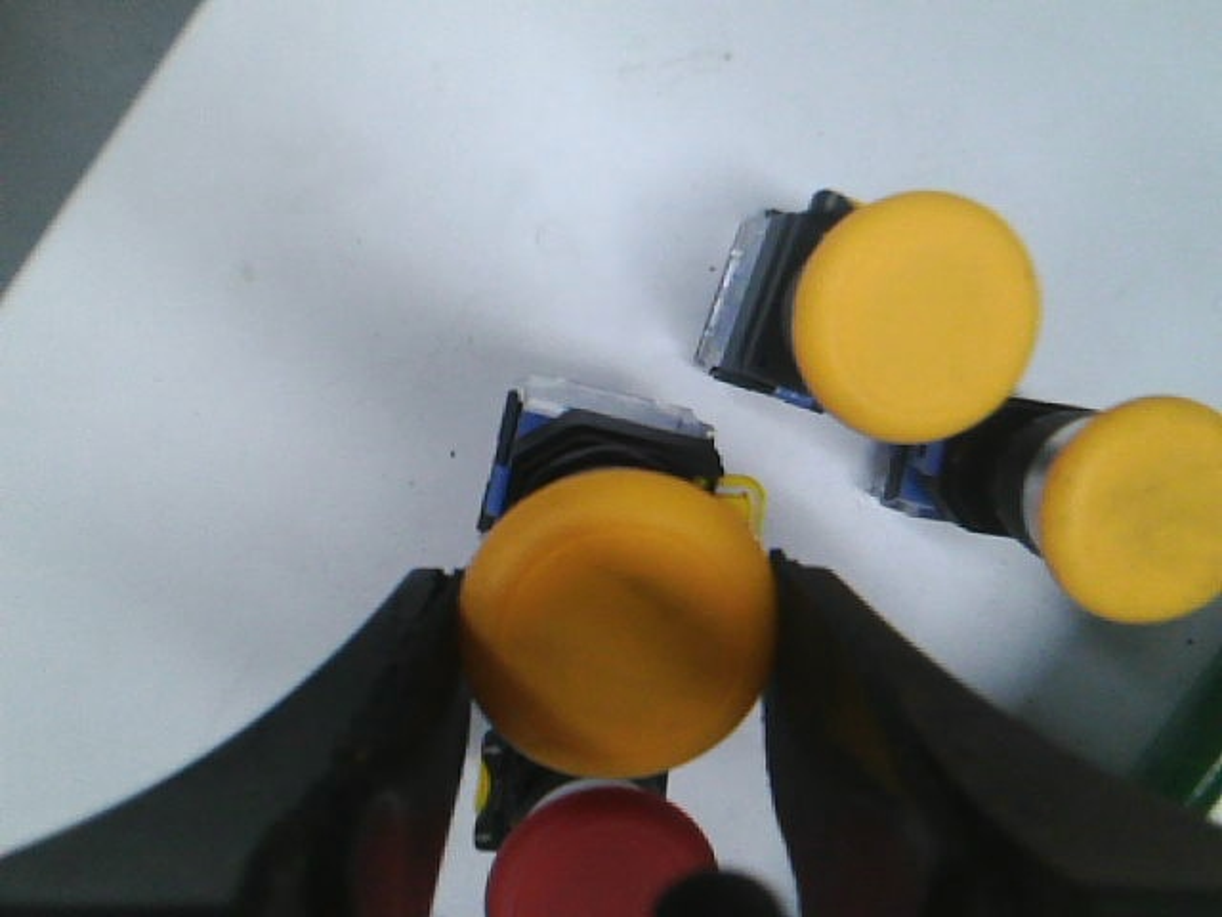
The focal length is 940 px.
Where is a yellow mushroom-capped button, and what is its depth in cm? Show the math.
Location: (1131, 507)
Opposite edges: (1130, 402), (1130, 621)
Size in the image = 621 - 402 = 219 px
Actual size: about 3.5 cm
Distance = focal length * actual size / size in the image = 940 * 3.5 / 219 = 15.0 cm
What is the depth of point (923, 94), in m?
0.21
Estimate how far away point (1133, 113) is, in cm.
21.5
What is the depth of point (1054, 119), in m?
0.21
